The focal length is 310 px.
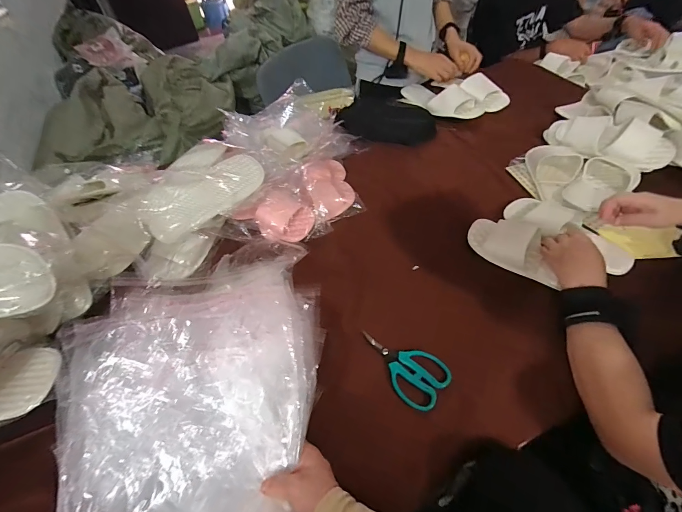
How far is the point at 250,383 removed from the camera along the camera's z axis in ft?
1.352

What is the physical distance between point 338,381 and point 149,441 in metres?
0.257

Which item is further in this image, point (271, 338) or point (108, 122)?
point (108, 122)

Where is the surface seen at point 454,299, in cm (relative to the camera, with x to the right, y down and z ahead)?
(20.6, 7.8, 56.3)

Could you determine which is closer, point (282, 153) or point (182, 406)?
point (182, 406)

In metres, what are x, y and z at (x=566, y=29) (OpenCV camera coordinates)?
(1.055, -1.057, 1.447)

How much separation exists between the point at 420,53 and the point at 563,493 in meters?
1.067

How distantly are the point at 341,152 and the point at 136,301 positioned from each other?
0.602 m

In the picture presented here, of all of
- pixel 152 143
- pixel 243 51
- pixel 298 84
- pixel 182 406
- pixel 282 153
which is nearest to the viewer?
pixel 182 406

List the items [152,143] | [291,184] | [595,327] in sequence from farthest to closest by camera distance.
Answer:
1. [152,143]
2. [291,184]
3. [595,327]

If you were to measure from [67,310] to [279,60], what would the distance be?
1.424 m

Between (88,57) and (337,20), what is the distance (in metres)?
2.114

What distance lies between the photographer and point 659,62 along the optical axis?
122.7 centimetres

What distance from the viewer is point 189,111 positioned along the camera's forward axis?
1.749m

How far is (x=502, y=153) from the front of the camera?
2.671 ft

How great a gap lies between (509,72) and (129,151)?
157.7 centimetres

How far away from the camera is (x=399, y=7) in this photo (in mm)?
915

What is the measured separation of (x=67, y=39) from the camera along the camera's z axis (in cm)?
196.1

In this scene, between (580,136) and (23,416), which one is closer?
(23,416)

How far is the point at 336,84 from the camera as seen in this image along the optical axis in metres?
1.743

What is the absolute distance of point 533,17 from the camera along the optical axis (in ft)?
4.802

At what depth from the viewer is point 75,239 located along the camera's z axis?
60.5 centimetres

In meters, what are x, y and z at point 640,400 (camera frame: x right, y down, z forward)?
(0.376, 0.181, 0.389)
